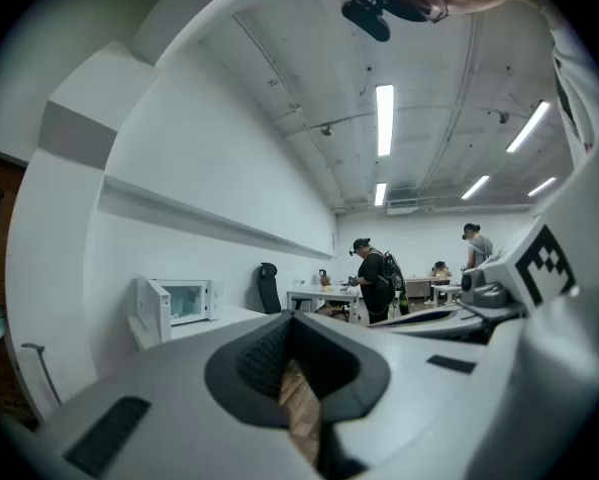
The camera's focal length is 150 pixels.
What's the depth of point x=286, y=243 in this frame? (in m) Digits only.
Answer:
2.14
What's the depth of point x=221, y=107 in this frame? (in m) Digits only.
Answer:
0.98
What's the depth of point x=228, y=305 in this frame? (in m) Digits only.
Answer:
1.15
What's the depth of point x=363, y=158 in this frame? (in m) Digits only.
Answer:
2.65
What's the depth of point x=289, y=162 in this frame? (in m) Digits only.
Answer:
2.13
